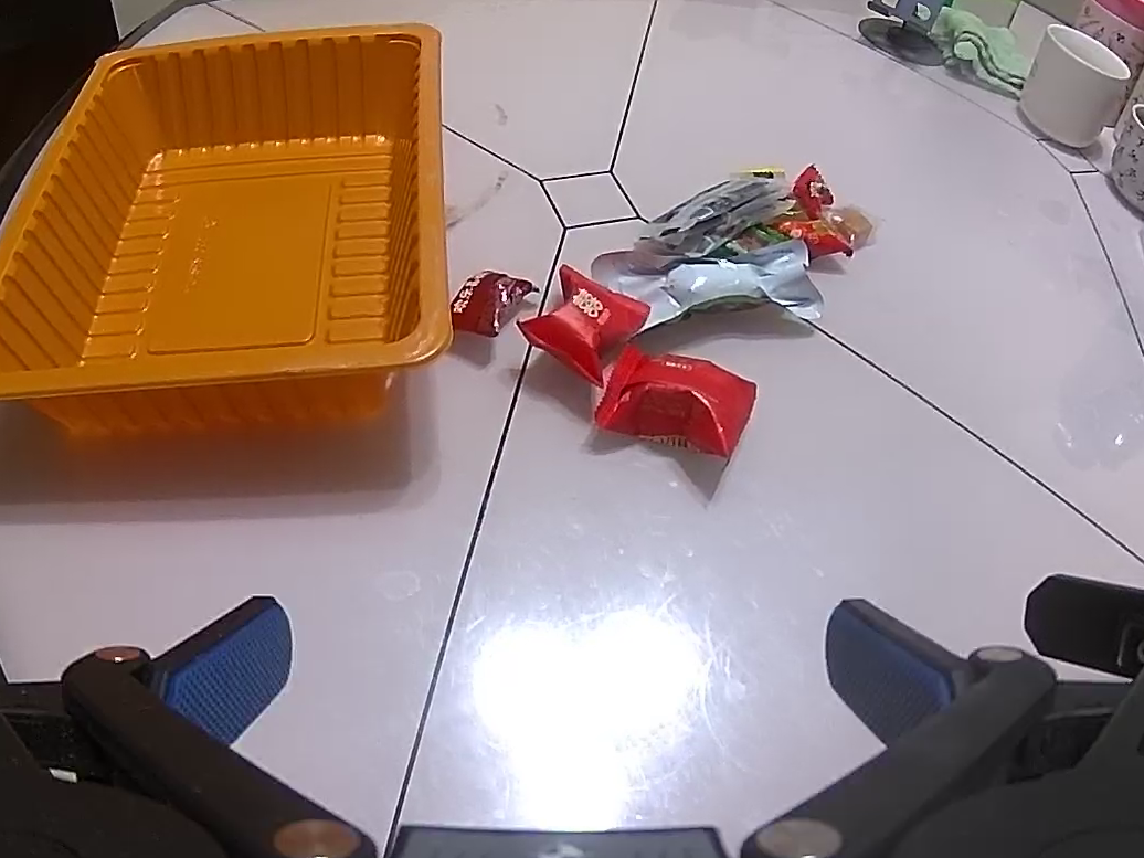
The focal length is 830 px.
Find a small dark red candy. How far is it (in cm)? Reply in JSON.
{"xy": [680, 401], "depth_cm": 34.3}
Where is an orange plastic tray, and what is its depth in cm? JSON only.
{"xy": [221, 246], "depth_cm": 41.6}
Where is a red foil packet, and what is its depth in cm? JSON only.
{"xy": [484, 302], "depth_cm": 38.7}
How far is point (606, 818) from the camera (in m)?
0.264
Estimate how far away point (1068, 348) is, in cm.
43.2
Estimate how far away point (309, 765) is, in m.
0.265
